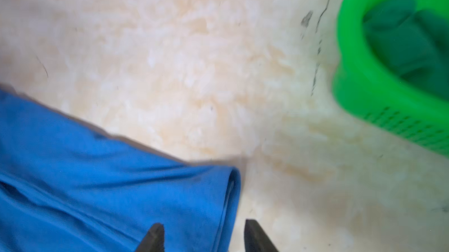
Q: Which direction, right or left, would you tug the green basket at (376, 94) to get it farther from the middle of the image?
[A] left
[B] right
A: B
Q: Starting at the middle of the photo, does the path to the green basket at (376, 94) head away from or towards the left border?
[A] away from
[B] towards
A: A
